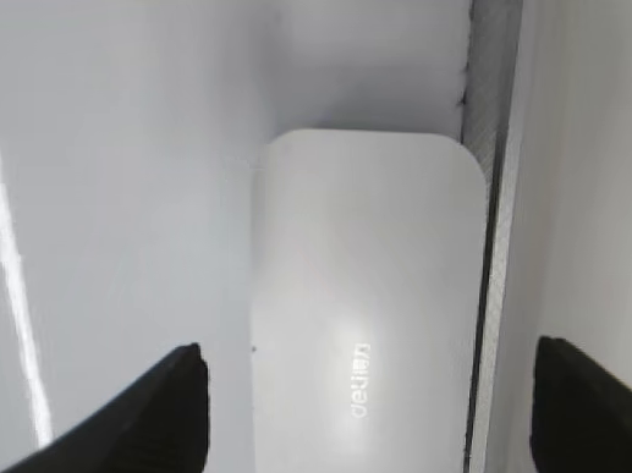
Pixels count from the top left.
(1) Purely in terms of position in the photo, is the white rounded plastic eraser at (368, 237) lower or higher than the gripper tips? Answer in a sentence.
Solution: The white rounded plastic eraser at (368, 237) is higher in the photo.
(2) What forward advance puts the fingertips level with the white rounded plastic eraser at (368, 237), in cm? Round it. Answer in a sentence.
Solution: Counting only the direction the gripper points, the white rounded plastic eraser at (368, 237) is ahead of the jaw tips by 5 cm.
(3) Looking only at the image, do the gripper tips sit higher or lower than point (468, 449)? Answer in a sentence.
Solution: In the image, the gripper tips appear higher than point (468, 449).
